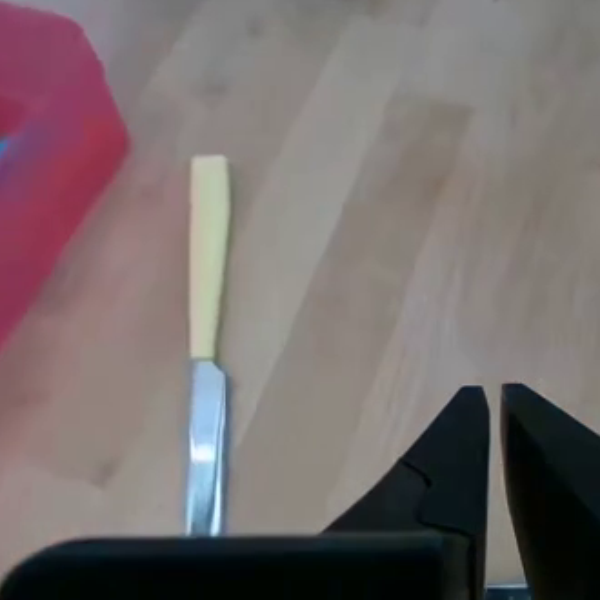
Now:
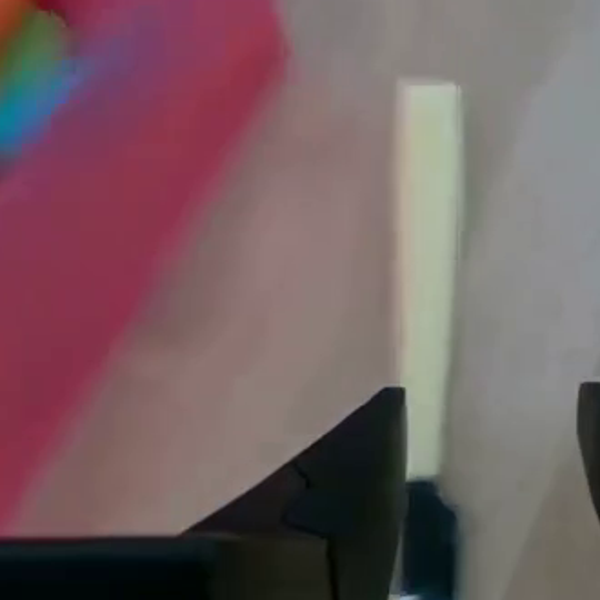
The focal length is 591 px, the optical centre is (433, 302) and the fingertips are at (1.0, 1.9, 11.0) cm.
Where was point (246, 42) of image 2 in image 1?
[102, 137]
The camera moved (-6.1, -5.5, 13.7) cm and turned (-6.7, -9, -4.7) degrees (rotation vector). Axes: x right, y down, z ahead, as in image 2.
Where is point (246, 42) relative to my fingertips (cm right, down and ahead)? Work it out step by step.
Same point in image 1: (102, 137)
Lens distortion: small, but the shift is too small to rely on once the turn is undone
Estimated depth ≈ 17.0 cm
Right of the camera = (x - centre x) * depth / focal length = (246 - 433) * 17.0 / 591 = -5.4 cm
Down from the camera = (y - centre y) * depth / focal length = (42 - 302) * 17.0 / 591 = -7.5 cm
Offset = (right, down, depth) - fingertips = (-5.4, -7.5, 17.0) - (1.0, 1.9, 11.0) = (-6.4, -9.4, 6.0) cm
Would closing now pinch that exact spot? no
